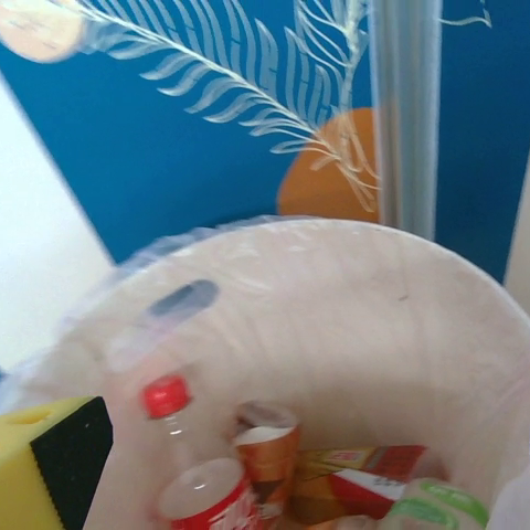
In the end effector's own frame, reaching the red-capped bottle located at (x=210, y=494) takes a move of 0.072 m to the left, 0.192 m down and 0.117 m forward.
Measured sideways from the fingers, the position of the red bottle cap located at (x=166, y=396) is 0.102 m to the left.
The depth of the red bottle cap located at (x=166, y=396) is 0.289 m.
